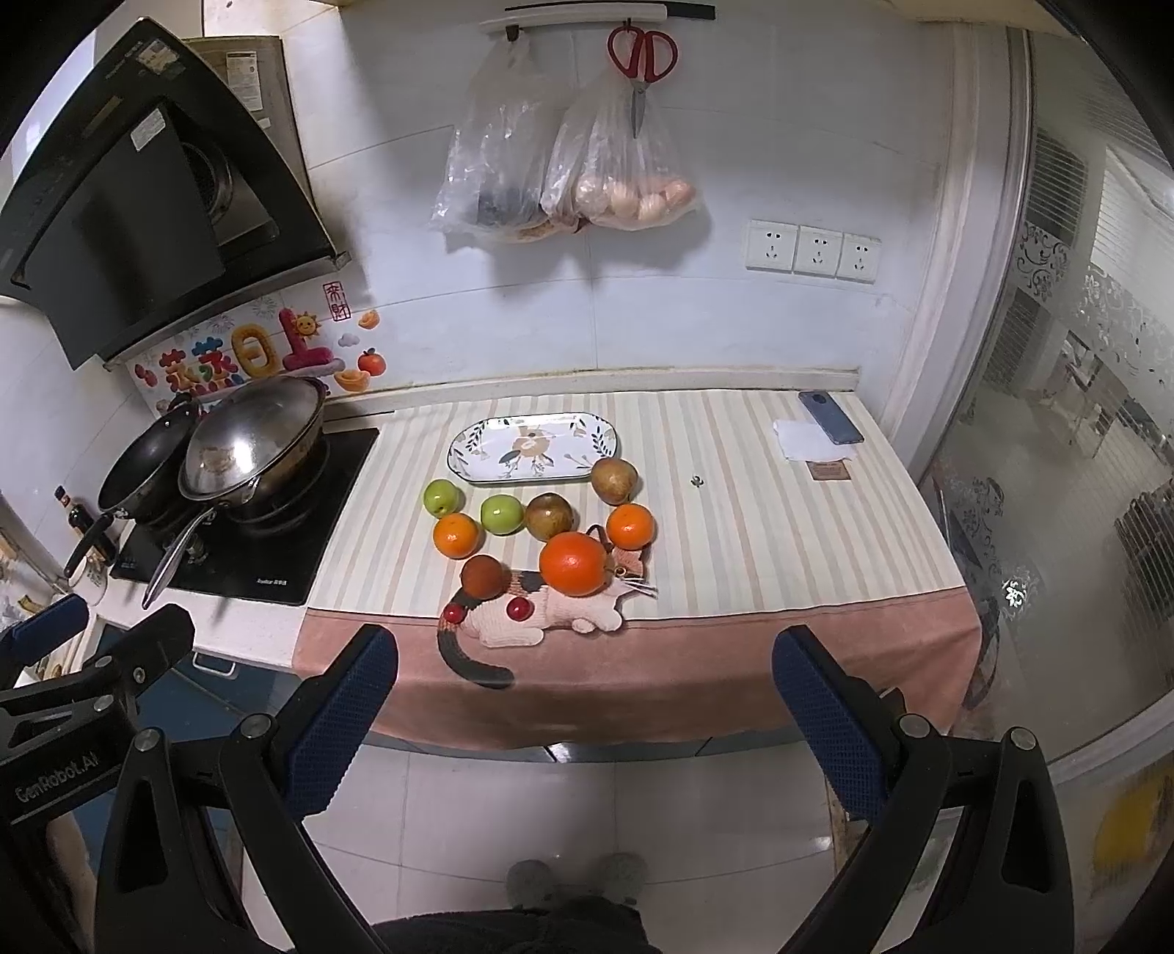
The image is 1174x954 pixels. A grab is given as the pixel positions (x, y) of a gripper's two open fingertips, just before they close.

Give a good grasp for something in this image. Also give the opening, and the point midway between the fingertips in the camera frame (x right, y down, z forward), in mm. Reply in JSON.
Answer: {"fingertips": [[597, 531], [663, 527]], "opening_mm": 88, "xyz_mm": [59, 40, 602]}

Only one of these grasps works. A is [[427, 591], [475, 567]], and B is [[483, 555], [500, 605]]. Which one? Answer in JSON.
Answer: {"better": "B", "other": "finger_hits_object"}

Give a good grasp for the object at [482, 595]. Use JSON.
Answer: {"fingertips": [[459, 592], [508, 569]]}

